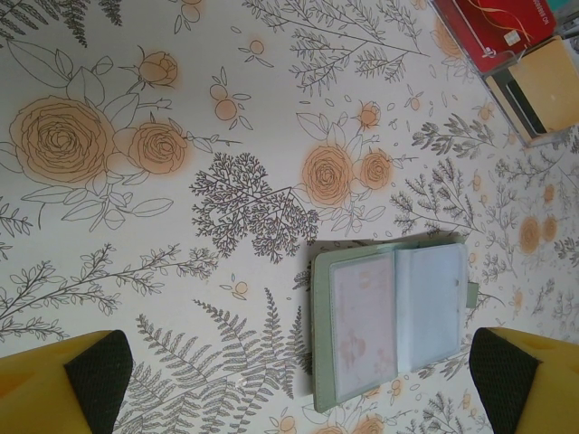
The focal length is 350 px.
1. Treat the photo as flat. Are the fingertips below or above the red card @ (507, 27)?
Below.
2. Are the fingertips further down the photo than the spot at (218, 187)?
Yes.
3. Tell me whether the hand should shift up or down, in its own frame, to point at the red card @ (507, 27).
Up.
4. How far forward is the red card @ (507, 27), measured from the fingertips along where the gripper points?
0.234 meters.
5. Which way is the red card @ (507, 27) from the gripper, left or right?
Right.
